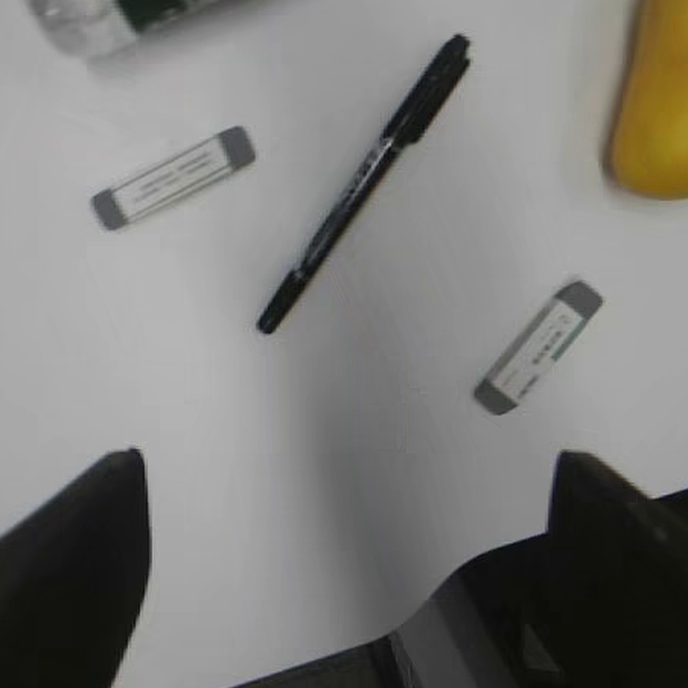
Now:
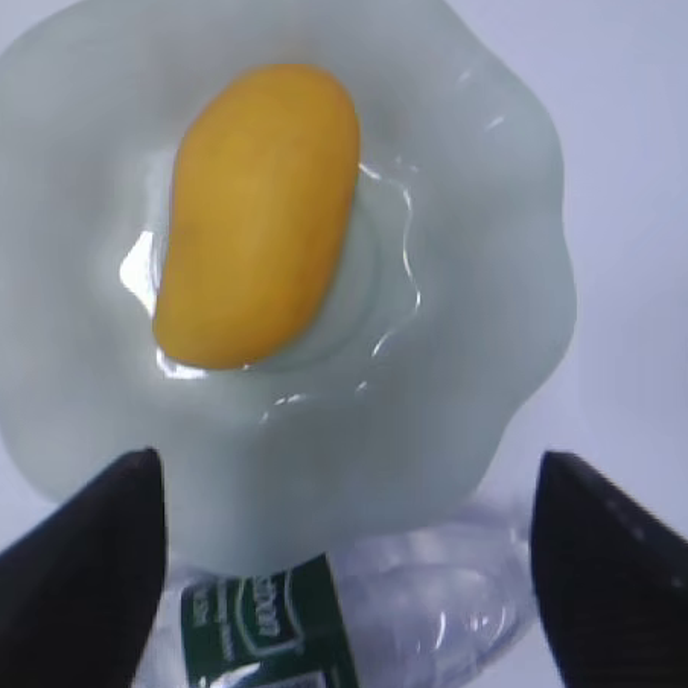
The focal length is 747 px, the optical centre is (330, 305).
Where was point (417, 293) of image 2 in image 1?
out of view
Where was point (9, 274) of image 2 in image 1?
out of view
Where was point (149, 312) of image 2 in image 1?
out of view
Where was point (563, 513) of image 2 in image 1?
on the gripper
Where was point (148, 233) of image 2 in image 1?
out of view
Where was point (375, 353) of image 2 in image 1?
out of view
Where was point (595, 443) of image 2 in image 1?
out of view
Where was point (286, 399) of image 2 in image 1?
out of view
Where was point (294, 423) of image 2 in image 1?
out of view
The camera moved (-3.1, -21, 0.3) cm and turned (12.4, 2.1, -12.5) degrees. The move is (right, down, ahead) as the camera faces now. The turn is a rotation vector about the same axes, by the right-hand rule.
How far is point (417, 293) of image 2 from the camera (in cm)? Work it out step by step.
In image 1: out of view, so can't triangulate
Depth by eye ≈ 31.1 cm
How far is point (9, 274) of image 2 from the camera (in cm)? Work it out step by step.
In image 1: out of view, so can't triangulate
Depth by eye ≈ 25.6 cm
